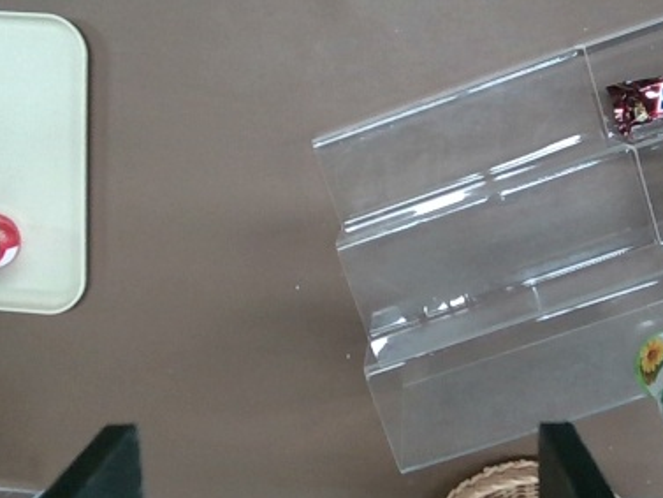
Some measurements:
depth of point (266,270)
I need it in m.
=> 0.621 m or so.
Find the distance between point (257,29) and the camera. I need it in m.
=> Roughly 0.575 m.
Estimate the distance from the camera to point (324,182). I need it in m.
=> Estimated at 0.596 m.
Looking at this photo, what's the depth of point (252,162)? I need it in m.
=> The camera is 0.601 m from point (252,162).
How far into the scene is point (64,307), counting from the camera? I need it in m.
=> Close to 0.648 m.
Depth to point (291,240), please. I need it in m.
=> 0.612 m or so.
What is the depth value of point (18,168)? I need it in m.
=> 0.630 m, roughly.
